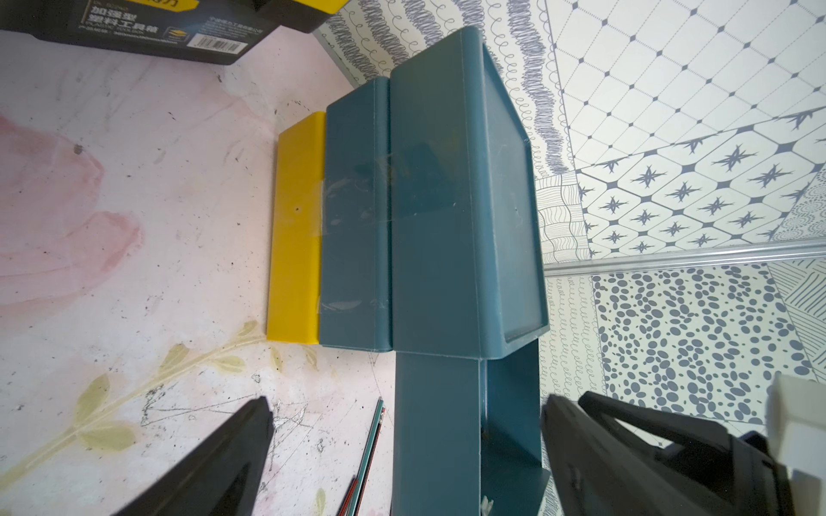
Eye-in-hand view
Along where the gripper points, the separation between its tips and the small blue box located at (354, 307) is 11 cm.
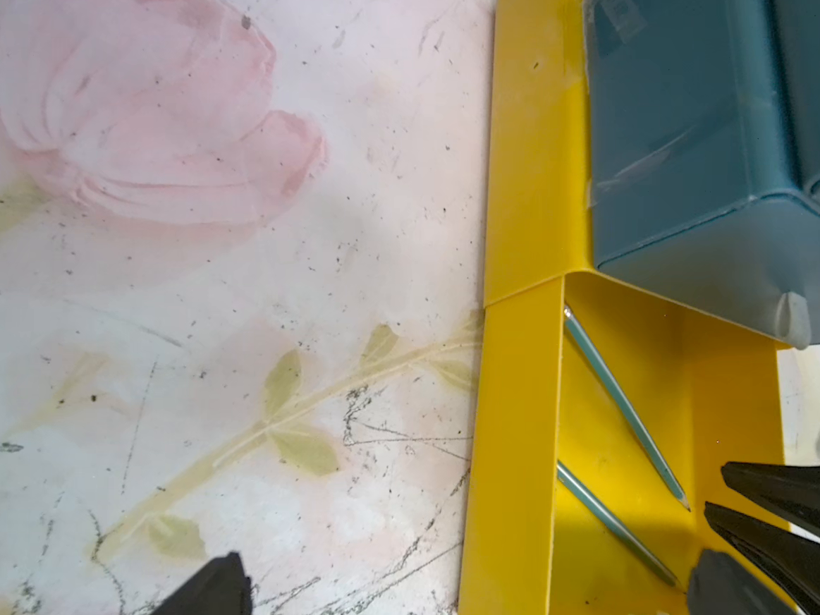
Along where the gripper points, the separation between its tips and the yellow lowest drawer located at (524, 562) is 6 cm.
